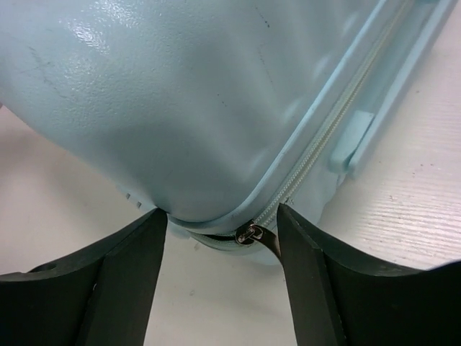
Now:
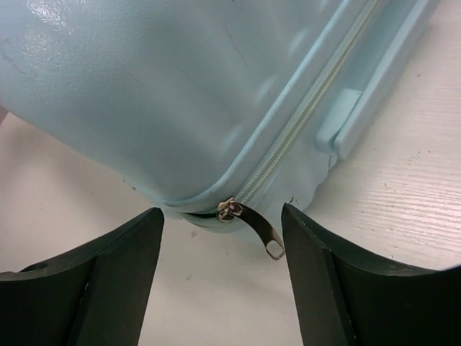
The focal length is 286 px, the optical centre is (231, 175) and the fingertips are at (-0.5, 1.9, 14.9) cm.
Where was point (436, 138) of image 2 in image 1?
[437, 152]
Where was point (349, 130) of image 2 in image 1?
[364, 151]
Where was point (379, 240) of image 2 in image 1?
[388, 251]
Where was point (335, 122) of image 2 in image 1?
[349, 144]
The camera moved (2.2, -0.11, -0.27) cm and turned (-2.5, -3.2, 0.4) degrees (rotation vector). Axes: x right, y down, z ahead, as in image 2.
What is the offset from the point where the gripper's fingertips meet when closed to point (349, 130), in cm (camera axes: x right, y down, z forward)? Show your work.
In image 1: (364, 151)
Lens distortion: small
Corrected for the turn = (364, 151) rotated by (2.5, 3.2, -0.4) degrees = (384, 136)
Parallax in x = 384 - 349 = 35 px
Pixels from centre = 384 - 231 = 153 px
Depth = (focal length × move right - pixels from centre × move ahead) / parallax = (286 × 2.2 - 153 × (-0.27)) / 35 = (629.2 - (-41.31)) / 35 = 670.51 / 35 = 19.2 cm
Right of the camera = (x - centre x) × depth / focal length = (349 - 231) × 19.2 / 286 = 7.9 cm
Down from the camera = (y - centre y) × depth / focal length = (130 - 175) × 19.2 / 286 = -3.0 cm
From the fingertips = (right, down, depth) - fingertips = (7.9, -3.0, 19.2) - (-0.5, 1.9, 14.9) = (8.4, -4.9, 4.3) cm
Between the fingers? no
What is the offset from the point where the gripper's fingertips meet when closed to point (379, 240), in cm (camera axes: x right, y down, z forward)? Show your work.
In image 1: (388, 251)
Lens distortion: small
Corrected for the turn = (388, 251) rotated by (2.5, 3.2, -0.4) degrees = (408, 239)
Parallax in x = 408 - 379 = 29 px
Pixels from centre = 408 - 231 = 177 px
Depth = (focal length × move right - pixels from centre × move ahead) / parallax = (286 × 2.2 - 177 × (-0.27)) / 29 = (629.2 - (-47.79)) / 29 = 676.99 / 29 = 23.3 cm
Right of the camera ≈ 12.2 cm
Down from the camera ≈ 5.4 cm
From the fingertips = (right, down, depth) - fingertips = (12.2, 5.4, 23.3) - (-0.5, 1.9, 14.9) = (12.7, 3.5, 8.4) cm
Between the fingers? no
